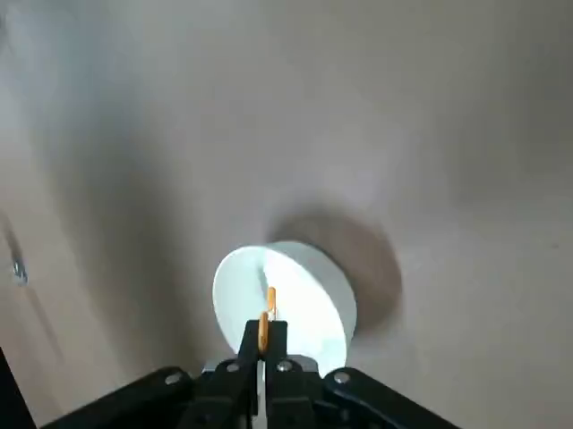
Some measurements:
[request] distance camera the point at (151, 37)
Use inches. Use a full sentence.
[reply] The point at (151, 37) is at a depth of 11.8 in.
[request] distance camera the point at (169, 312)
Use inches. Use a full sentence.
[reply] The point at (169, 312) is at a depth of 16.3 in.
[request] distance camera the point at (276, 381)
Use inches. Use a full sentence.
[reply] The point at (276, 381) is at a depth of 4.0 in.
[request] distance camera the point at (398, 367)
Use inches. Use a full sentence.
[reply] The point at (398, 367) is at a depth of 10.1 in.
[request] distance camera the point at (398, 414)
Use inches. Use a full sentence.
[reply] The point at (398, 414) is at a depth of 3.4 in.
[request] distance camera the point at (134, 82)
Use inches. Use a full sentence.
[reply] The point at (134, 82) is at a depth of 13.0 in.
